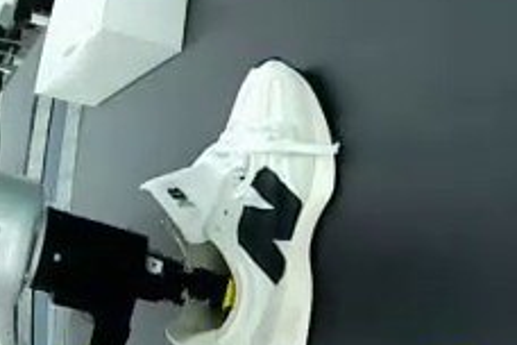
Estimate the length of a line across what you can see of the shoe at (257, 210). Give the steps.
Actual size ≈ 14.0 cm
Edges: (171, 223), (326, 201)
Apparent size = √((326 - 171)² + (223 - 201)²) = 157 px
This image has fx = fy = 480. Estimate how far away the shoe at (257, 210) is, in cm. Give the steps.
Distance from the camera = focal length × actual size / apparent size = 480 × 14.0 / 157 = 42.8 cm
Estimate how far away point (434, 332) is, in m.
0.340
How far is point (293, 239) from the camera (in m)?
0.422
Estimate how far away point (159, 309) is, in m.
0.663
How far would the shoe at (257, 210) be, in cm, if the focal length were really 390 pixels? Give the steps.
Distance from the camera = focal length × actual size / apparent size = 390 × 14.0 / 157 = 34.8 cm
